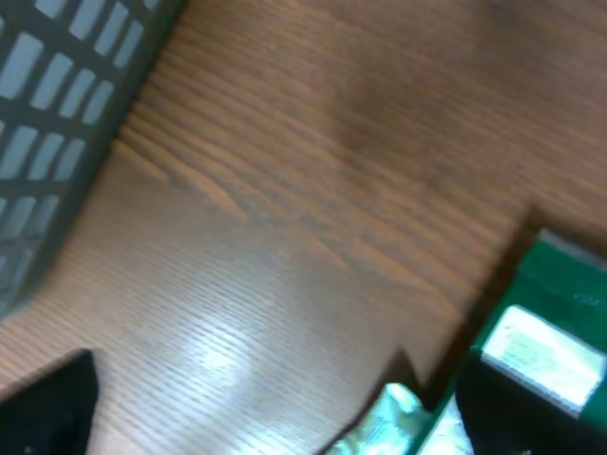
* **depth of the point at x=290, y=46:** 0.27 metres
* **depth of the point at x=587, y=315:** 0.22 metres
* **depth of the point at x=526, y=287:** 0.23 metres
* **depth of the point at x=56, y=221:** 0.25 metres
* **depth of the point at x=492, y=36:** 0.26 metres
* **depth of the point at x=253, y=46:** 0.27 metres
